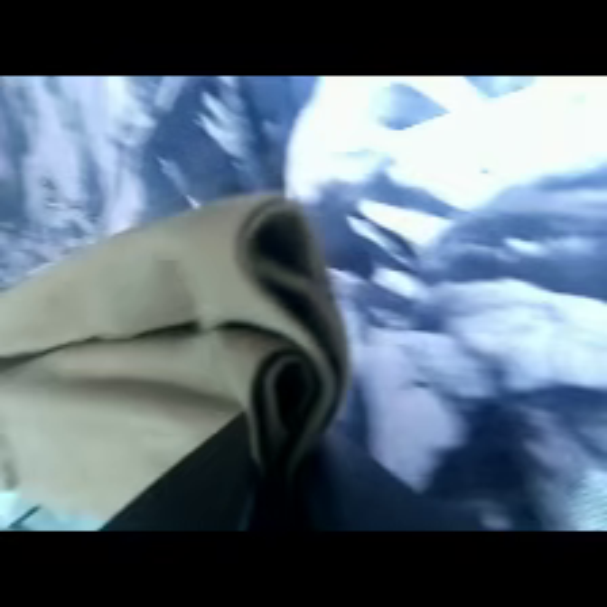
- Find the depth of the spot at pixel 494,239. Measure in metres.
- 0.121 m
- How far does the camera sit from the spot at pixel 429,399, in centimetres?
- 16.0 cm
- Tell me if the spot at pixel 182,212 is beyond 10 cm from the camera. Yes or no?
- yes
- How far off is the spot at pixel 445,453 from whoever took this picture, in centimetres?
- 16.7 cm
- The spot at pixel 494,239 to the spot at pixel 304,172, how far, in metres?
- 0.046 m
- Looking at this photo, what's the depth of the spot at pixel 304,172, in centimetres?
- 14.4 cm
